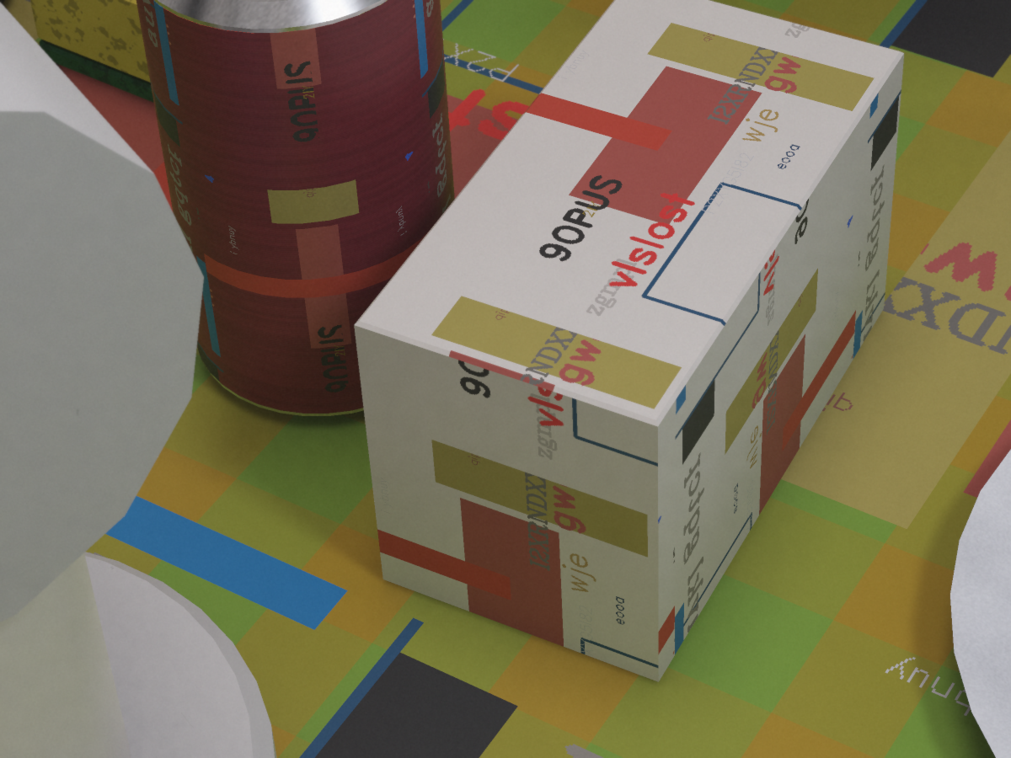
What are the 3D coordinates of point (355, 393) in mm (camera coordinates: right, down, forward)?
(-35, 3, 617)

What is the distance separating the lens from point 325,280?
590 millimetres

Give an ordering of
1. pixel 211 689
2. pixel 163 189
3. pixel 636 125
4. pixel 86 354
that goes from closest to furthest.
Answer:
1. pixel 86 354
2. pixel 211 689
3. pixel 636 125
4. pixel 163 189

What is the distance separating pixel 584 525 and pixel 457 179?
0.563ft

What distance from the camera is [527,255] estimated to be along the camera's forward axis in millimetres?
544

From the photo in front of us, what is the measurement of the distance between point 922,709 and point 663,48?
0.521 ft

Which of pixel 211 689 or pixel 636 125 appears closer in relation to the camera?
pixel 211 689

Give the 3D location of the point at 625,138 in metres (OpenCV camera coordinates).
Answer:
(0.026, -0.052, 0.570)

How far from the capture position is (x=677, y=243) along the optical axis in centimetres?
54.5

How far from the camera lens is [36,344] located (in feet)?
1.248

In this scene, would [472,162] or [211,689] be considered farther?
[472,162]

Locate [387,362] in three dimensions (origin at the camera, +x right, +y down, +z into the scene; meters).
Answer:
(-0.024, -0.003, 0.535)

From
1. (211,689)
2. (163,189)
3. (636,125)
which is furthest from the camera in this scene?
(163,189)

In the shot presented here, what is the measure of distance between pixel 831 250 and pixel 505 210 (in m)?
0.079

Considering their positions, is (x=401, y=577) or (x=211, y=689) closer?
(x=211, y=689)

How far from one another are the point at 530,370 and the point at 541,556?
52 millimetres

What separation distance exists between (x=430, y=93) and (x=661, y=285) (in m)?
0.078

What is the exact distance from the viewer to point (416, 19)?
56.0 cm

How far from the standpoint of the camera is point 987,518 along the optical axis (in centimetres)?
57.1

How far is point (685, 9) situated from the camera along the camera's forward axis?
60.3cm

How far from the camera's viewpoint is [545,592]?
0.561 metres

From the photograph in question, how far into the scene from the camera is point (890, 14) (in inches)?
28.74

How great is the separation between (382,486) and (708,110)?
0.109 meters
